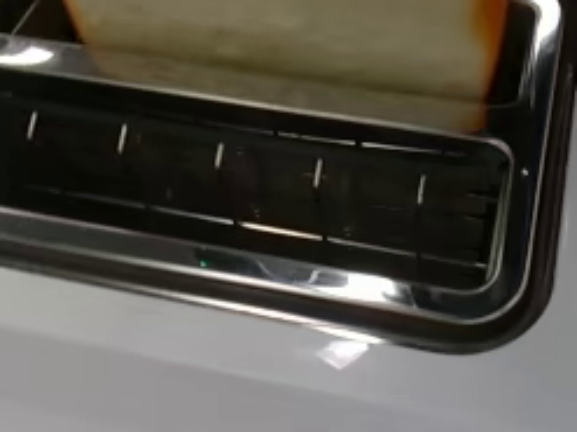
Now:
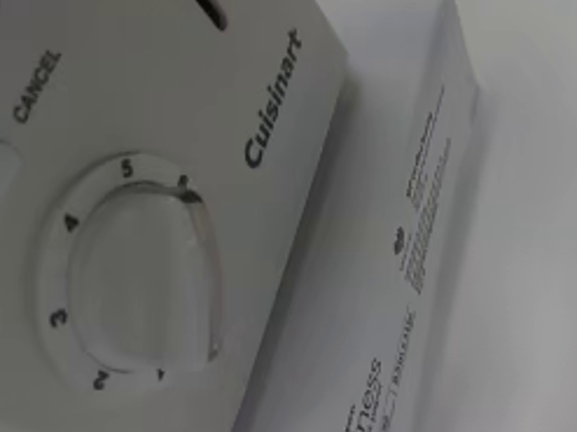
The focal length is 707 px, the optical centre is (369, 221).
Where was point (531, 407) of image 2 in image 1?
out of view
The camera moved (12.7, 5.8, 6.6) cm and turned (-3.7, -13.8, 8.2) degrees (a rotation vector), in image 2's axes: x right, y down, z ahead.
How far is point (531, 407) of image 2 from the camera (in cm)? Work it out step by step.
Same point in image 1: out of view, so can't triangulate
Depth ~ 22.4 cm
